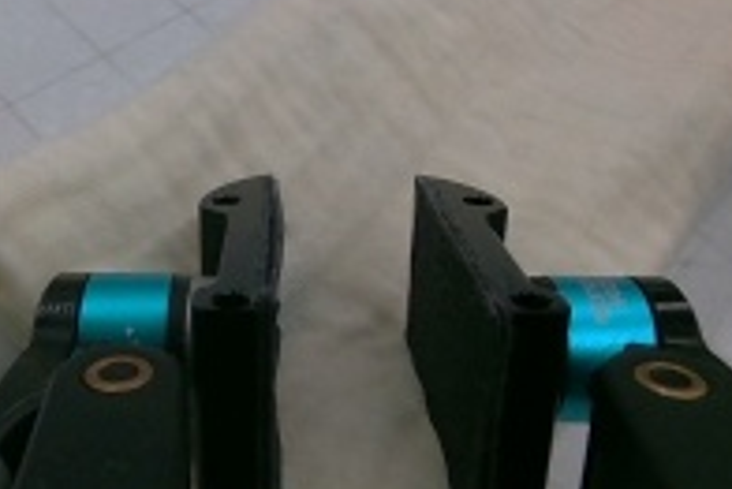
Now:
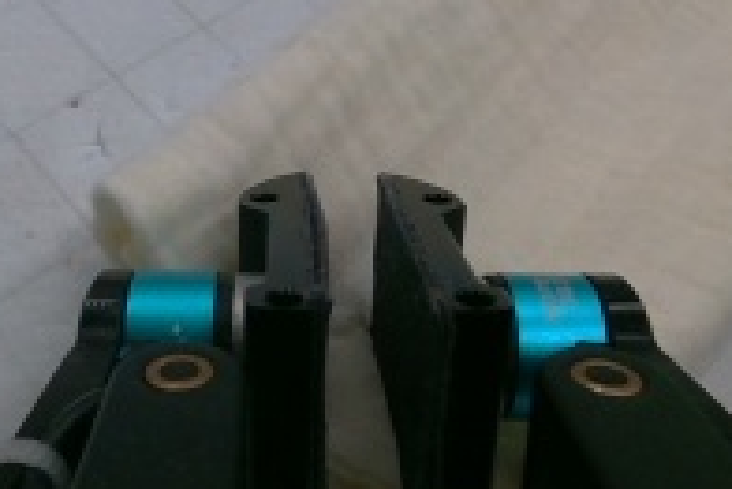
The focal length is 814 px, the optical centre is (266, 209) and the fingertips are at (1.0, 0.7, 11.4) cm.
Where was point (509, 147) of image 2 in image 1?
[394, 167]
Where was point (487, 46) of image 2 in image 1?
[367, 66]
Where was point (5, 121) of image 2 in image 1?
out of view
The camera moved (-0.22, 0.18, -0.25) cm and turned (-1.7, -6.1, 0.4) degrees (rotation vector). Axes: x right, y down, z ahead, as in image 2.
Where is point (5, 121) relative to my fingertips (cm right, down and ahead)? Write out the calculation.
In image 1: out of view, so can't triangulate
Depth ≈ 13.2 cm
Right of the camera = (x - centre x) × depth / focal length = (5 - 266) × 13.2 / 814 = -4.2 cm
Down from the camera = (y - centre y) × depth / focal length = (121 - 209) × 13.2 / 814 = -1.4 cm
From the fingertips = (right, down, depth) - fingertips = (-4.2, -1.4, 13.2) - (1.0, 0.7, 11.4) = (-5.2, -2.1, 1.8) cm
Between the fingers? no
